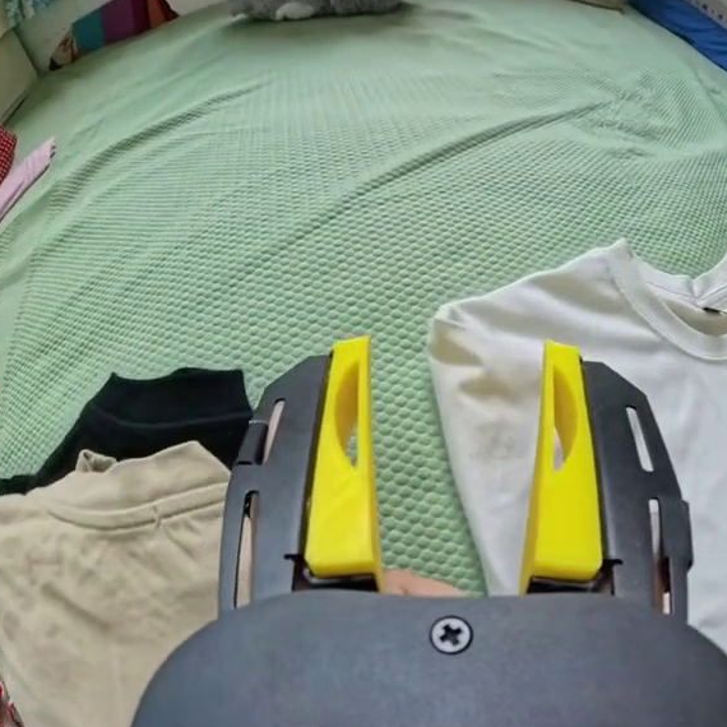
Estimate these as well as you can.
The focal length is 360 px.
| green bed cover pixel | (x=352, y=162) |
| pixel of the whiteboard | Not in view. |
